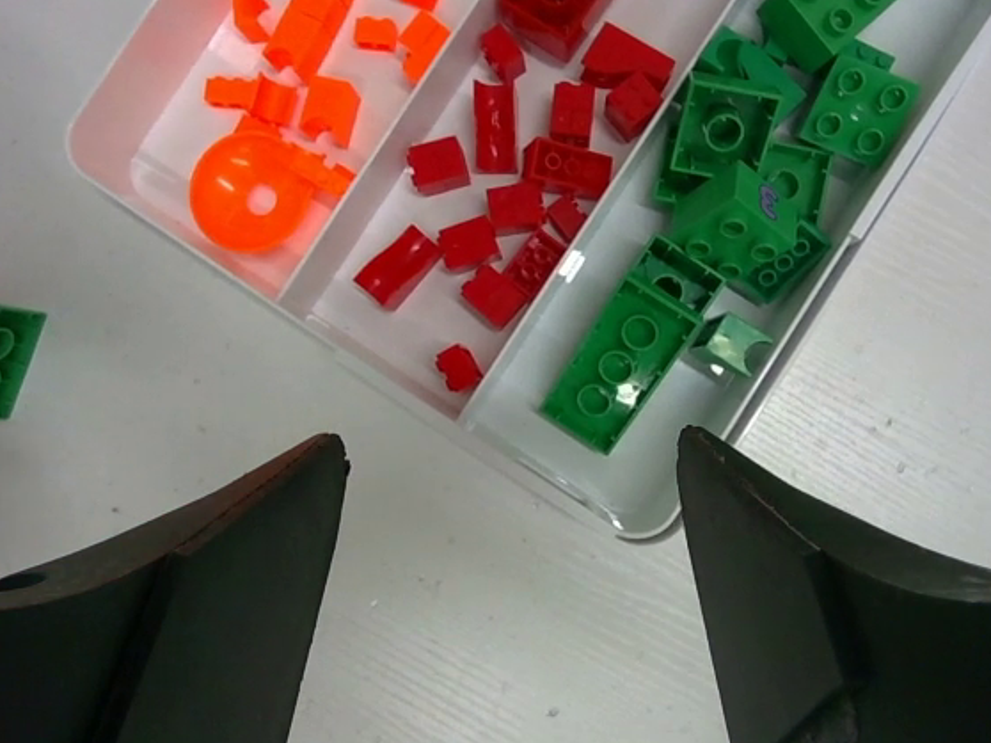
Distance from the fingertips to the green brick at 0,336: 246 mm.
Along the tool axis, the white tray at 142,128 sits beyond the tool tip by 176 mm.
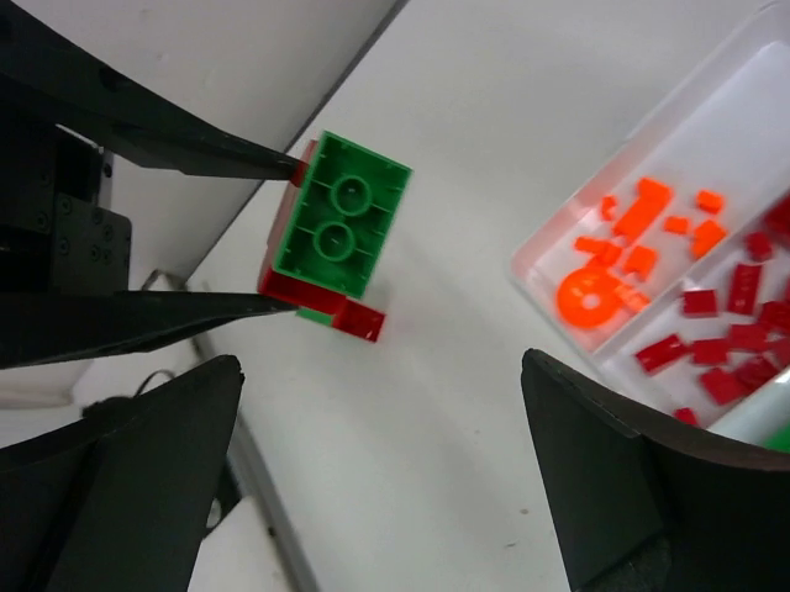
Distance from the fingertips to the green brick at 352,190: 58 mm.
Along the tool axis, the white tray at 717,136 sits beyond the tool tip by 244 mm.
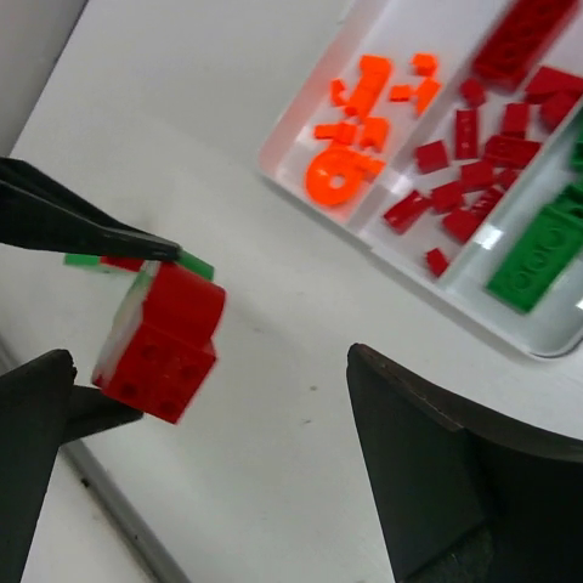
Distance from the fingertips to the white tray at 395,29: 364 mm.
Along the tool axis, the green brick at 556,236 sits beyond the tool tip by 128 mm.
